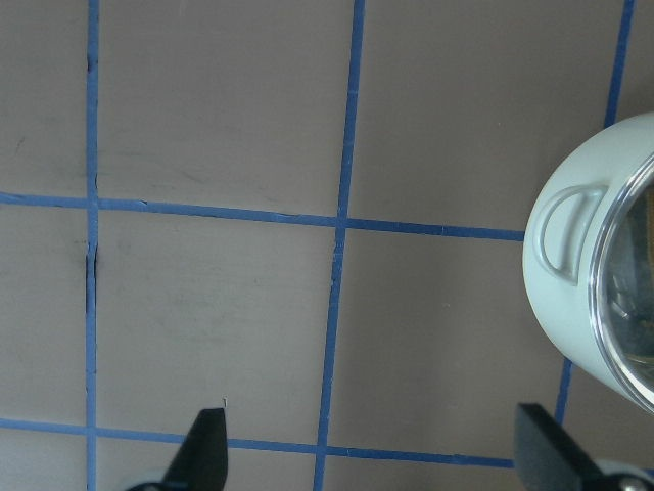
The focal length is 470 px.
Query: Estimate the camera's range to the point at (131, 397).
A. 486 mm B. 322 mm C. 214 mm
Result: A
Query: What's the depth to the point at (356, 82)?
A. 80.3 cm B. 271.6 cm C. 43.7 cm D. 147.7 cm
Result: C
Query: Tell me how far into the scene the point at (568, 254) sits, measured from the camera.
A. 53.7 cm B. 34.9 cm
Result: B
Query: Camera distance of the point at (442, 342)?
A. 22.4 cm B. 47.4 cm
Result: B
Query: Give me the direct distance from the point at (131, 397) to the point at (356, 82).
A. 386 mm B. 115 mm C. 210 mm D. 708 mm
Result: A
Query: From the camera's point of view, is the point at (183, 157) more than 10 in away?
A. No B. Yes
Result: B
